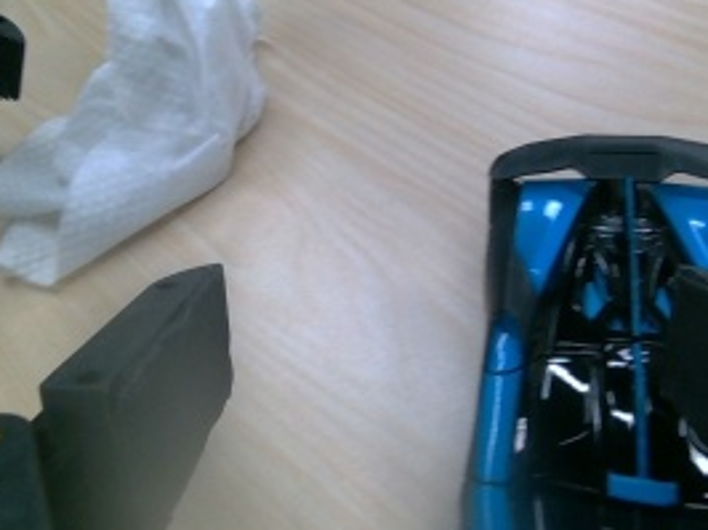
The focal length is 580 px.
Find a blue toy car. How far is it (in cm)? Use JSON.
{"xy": [602, 496], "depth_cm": 11.0}
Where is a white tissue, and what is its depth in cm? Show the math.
Pixel: (129, 158)
Endpoints: (82, 91), (225, 174)
Apparent span = √((225 - 82)² + (174 - 91)²) = 165 px
Physical span ≈ 5.3 cm
Depth = focal length × physical span / apparent span = 580 × 5.3 / 165 = 18.6 cm
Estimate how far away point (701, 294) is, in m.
0.086
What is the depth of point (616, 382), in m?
0.113
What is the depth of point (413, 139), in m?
0.206
